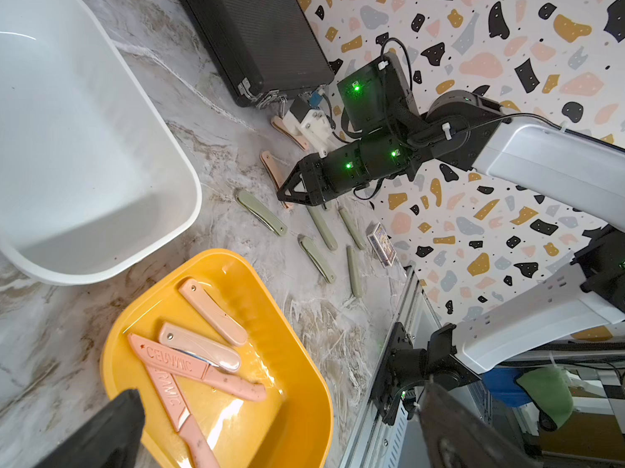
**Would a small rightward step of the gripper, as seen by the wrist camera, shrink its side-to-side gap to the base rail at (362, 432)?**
Yes

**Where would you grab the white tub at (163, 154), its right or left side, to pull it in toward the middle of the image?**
Right

